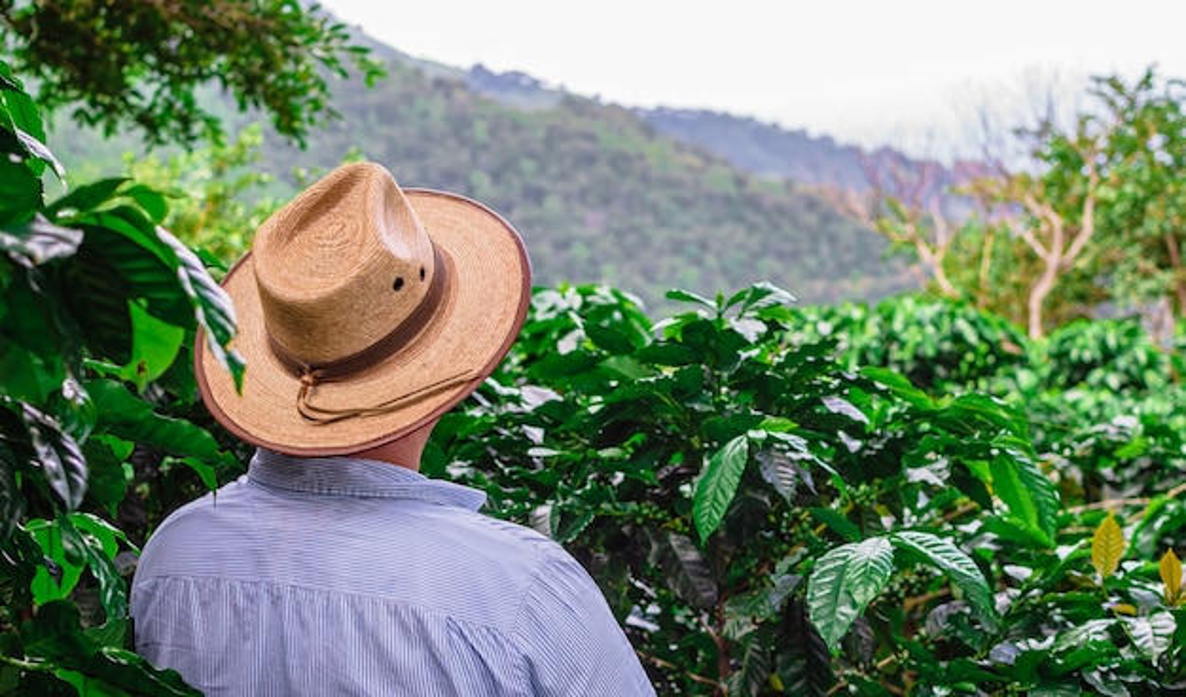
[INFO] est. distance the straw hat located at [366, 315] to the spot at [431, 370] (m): 0.08
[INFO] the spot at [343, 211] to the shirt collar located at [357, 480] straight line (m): 0.26
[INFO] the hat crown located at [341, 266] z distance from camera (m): 1.81
